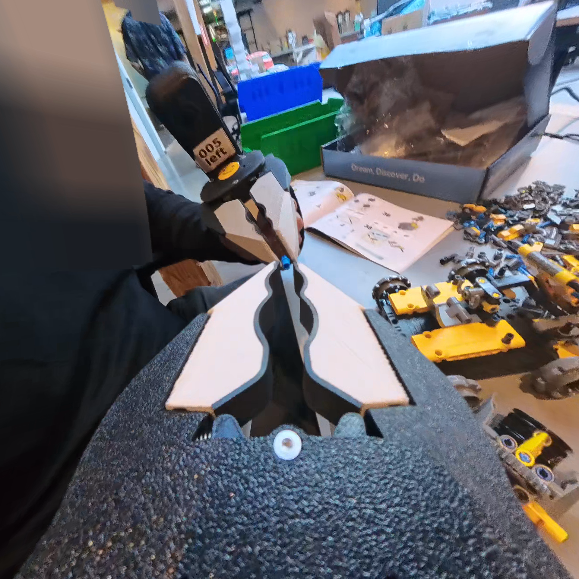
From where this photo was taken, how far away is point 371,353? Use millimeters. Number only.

79

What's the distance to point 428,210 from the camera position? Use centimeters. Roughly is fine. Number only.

38

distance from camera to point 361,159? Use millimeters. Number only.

466

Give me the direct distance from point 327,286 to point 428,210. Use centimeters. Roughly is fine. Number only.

36

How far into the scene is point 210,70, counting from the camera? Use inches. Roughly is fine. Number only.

156

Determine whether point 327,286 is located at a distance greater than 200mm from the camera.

no

